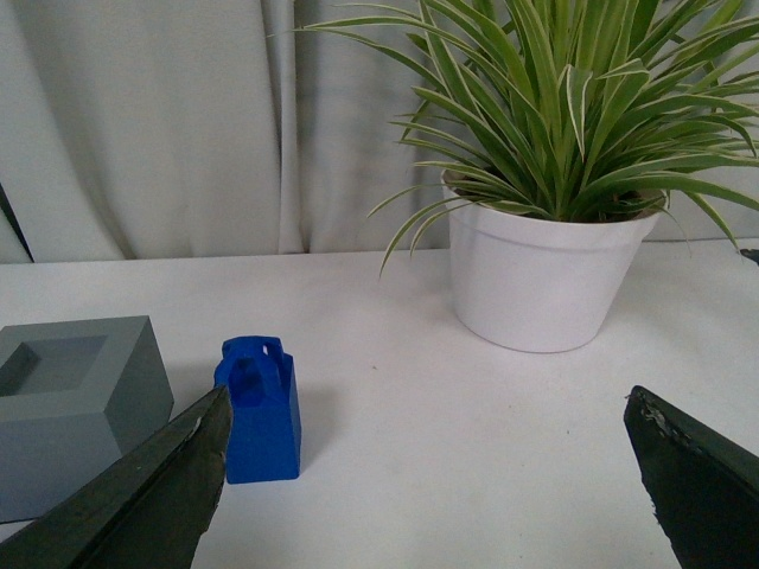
| the white pot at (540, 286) lateral offset from jaws (inches; count right as positive) | +4.7 |
| tool tip to the white pot along axis (inches) | 9.8 |
